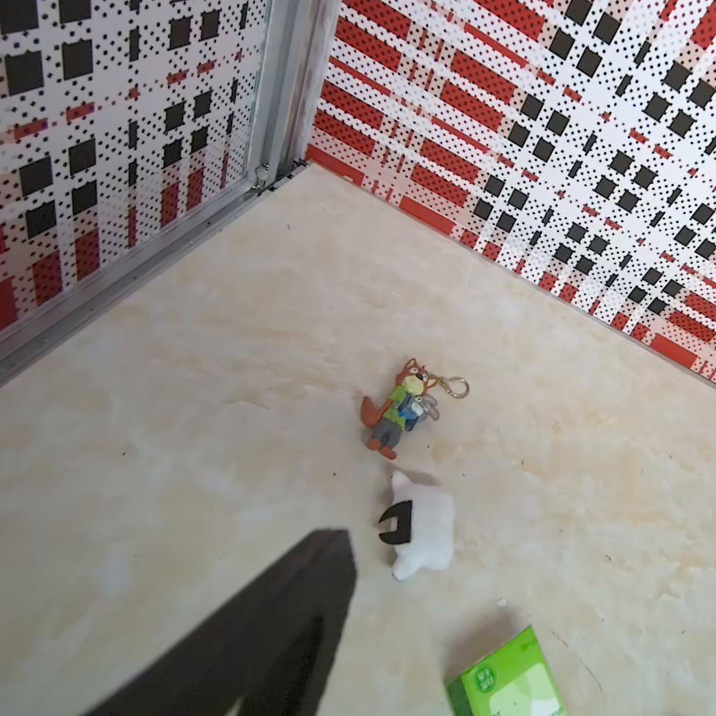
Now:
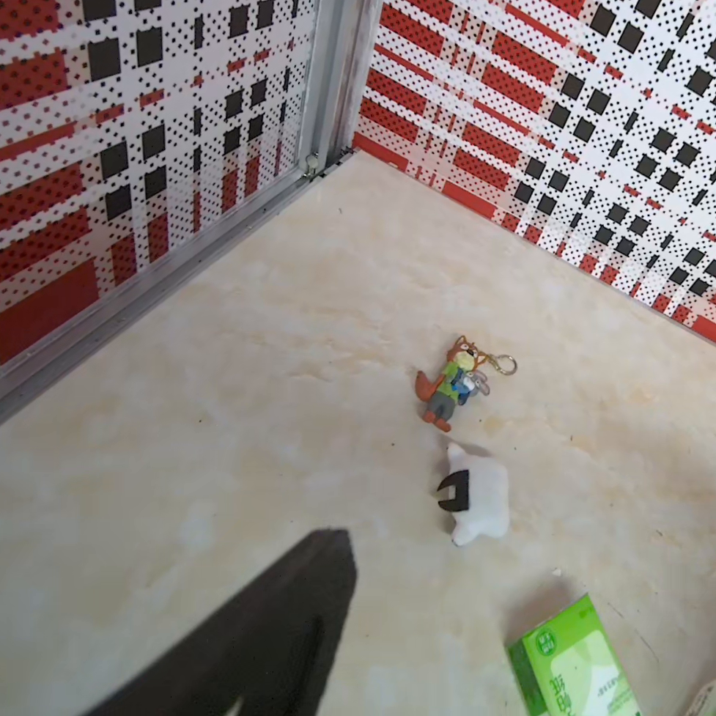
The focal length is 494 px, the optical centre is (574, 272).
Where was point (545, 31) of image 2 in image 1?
[504, 52]
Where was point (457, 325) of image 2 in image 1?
[408, 347]
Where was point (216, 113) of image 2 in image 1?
[154, 126]
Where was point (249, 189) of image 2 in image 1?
[192, 202]
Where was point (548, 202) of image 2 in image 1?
[507, 220]
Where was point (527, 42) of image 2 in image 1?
[486, 61]
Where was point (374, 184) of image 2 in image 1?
[326, 198]
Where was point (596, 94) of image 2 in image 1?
[556, 116]
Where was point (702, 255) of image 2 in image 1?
[660, 275]
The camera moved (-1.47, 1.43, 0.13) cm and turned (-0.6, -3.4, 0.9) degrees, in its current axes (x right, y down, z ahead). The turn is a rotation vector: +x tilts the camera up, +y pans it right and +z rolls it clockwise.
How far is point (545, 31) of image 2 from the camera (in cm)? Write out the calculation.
In image 1: (504, 52)
Lens distortion: small, but non-square pixels can throw off triangulation
Estimated depth ≈ 48.9 cm
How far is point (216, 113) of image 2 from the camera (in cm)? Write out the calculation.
In image 1: (154, 126)
Lens distortion: small, but non-square pixels can throw off triangulation
Estimated depth ≈ 39.7 cm
